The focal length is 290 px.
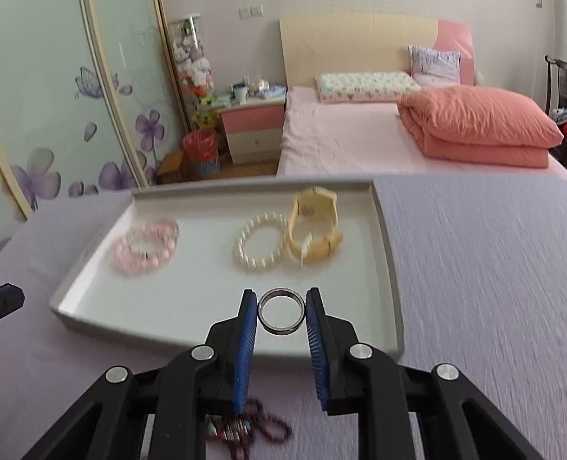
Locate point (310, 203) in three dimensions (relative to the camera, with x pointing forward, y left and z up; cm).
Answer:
(30.0, -2.9, 2.8)

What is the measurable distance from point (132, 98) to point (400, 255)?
178.3cm

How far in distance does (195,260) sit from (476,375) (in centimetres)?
28.3

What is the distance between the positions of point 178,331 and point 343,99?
1653 millimetres

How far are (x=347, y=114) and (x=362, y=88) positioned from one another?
0.930 feet

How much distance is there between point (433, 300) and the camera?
0.219m

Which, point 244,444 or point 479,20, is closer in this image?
point 244,444

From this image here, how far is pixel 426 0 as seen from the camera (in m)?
1.402

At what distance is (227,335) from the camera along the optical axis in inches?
3.34

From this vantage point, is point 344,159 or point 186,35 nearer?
point 344,159

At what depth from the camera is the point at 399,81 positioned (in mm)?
1550

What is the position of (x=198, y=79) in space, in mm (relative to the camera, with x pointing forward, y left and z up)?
(1796, 611, 1083)

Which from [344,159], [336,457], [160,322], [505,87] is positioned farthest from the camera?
[505,87]

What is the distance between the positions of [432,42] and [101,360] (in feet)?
7.810

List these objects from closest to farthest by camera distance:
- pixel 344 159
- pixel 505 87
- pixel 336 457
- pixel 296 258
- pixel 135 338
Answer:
pixel 336 457 < pixel 135 338 < pixel 296 258 < pixel 344 159 < pixel 505 87

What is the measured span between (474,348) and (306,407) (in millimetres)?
138

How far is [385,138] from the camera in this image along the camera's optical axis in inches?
45.73

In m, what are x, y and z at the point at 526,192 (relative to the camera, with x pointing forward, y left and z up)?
(0.312, -0.365, 0.055)

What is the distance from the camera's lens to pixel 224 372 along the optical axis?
70 millimetres

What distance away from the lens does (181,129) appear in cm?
211.2

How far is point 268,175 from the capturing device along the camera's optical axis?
1.864 meters

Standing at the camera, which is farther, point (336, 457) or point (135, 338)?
point (135, 338)

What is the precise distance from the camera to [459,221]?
0.944ft
